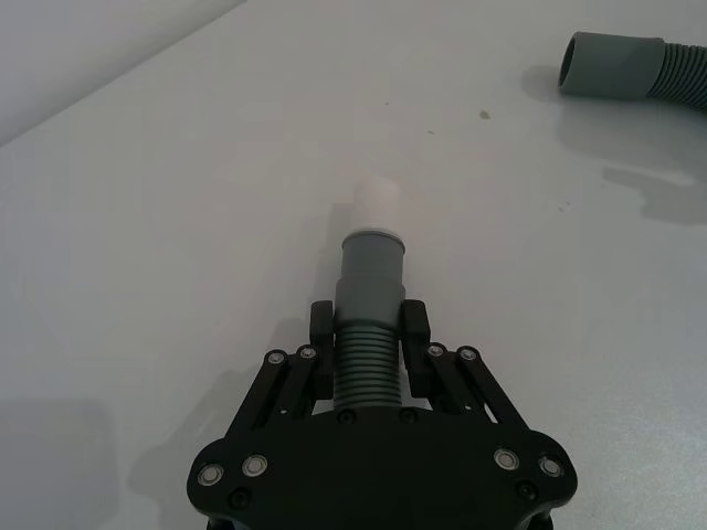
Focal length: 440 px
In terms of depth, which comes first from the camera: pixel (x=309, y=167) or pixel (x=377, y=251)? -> Pixel (x=377, y=251)
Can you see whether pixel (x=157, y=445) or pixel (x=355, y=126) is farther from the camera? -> Pixel (x=355, y=126)
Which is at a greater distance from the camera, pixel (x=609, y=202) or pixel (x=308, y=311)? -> Pixel (x=609, y=202)
